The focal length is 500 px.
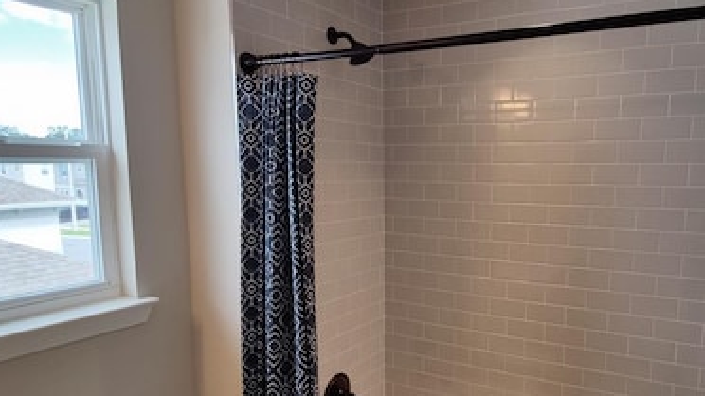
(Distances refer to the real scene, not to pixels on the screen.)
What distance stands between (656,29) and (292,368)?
1724mm

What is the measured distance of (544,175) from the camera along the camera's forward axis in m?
1.91

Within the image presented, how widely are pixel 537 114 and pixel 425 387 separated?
1.33 meters

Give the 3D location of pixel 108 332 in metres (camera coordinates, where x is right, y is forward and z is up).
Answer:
(-0.71, 1.60, -0.41)

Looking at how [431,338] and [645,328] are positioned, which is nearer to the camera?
[645,328]

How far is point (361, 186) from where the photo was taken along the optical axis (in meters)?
2.18

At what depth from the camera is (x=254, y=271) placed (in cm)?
166

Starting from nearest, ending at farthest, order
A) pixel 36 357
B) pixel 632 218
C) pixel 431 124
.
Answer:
pixel 36 357, pixel 632 218, pixel 431 124

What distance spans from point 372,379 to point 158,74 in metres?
1.53

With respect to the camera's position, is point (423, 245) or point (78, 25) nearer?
point (78, 25)

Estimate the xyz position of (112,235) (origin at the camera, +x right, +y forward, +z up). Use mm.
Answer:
(-733, 1705, -129)

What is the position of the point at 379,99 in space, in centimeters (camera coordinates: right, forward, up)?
(14, 228, 44)

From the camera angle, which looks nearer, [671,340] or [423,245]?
[671,340]

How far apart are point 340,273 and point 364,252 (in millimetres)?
180

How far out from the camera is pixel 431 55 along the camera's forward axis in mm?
2162

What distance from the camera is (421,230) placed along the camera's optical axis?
222 centimetres

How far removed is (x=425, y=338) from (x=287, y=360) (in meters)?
0.84

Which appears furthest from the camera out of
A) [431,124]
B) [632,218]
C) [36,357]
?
[431,124]

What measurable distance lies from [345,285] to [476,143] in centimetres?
82

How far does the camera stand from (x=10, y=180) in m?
1.51

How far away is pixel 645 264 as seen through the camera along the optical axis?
1707 mm

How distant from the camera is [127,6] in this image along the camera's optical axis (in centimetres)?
167

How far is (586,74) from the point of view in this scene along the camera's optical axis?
1.81 metres
